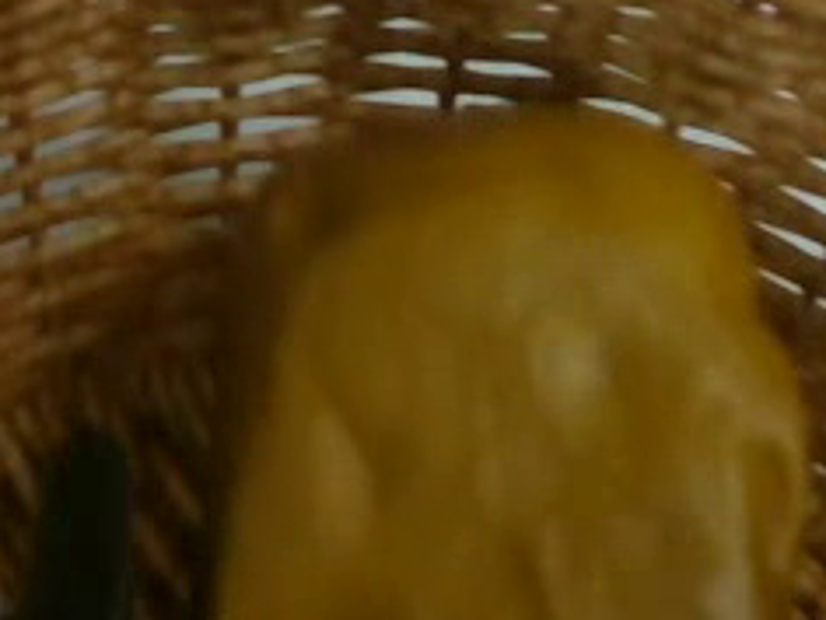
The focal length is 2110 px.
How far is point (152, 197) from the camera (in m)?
0.220
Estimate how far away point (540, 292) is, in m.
0.180
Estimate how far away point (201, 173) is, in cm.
22.0
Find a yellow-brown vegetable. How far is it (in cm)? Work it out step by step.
Location: (512, 506)
Edge pixels: (234, 451), (803, 494)
Size in pixels = sqrt((803 - 234)^2 + (494 - 451)^2) = 571 px
Actual size ≈ 4.8 cm
Depth = focal length * actual size / size in pixels = 2110 * 4.8 / 571 = 17.7 cm
